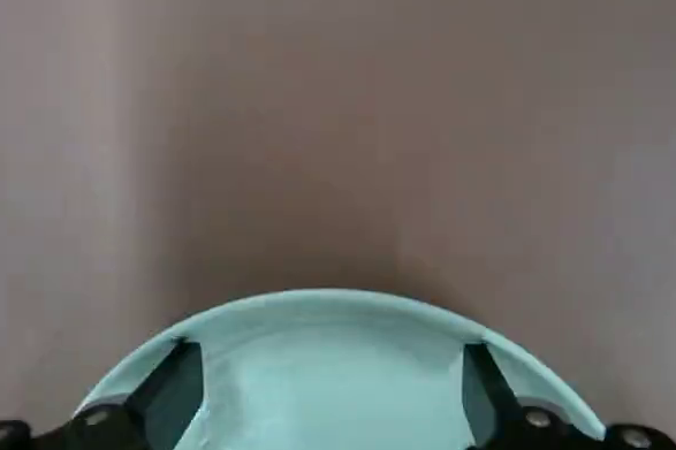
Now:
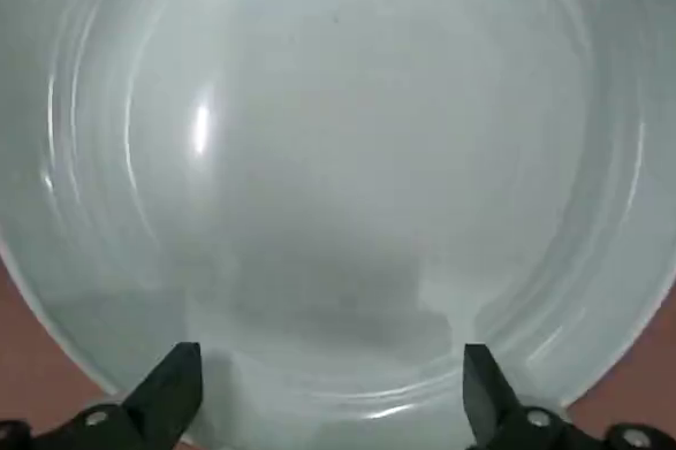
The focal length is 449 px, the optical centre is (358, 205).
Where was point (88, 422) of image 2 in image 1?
on the gripper
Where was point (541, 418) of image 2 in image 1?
on the gripper
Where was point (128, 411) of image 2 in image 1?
on the gripper
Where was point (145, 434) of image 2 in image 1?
on the gripper
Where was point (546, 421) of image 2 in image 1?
on the gripper
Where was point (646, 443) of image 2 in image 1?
on the gripper
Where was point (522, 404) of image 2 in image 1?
on the gripper
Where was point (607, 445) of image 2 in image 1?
on the gripper
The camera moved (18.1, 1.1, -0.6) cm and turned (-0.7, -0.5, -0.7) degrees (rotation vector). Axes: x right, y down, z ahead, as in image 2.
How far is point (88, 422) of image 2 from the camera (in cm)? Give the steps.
Match in image 1: it moves with the camera, so can't triangulate
Depth by eye ≈ 9.4 cm
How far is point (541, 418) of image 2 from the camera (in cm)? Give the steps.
Match in image 1: it moves with the camera, so can't triangulate
Depth by eye ≈ 9.4 cm
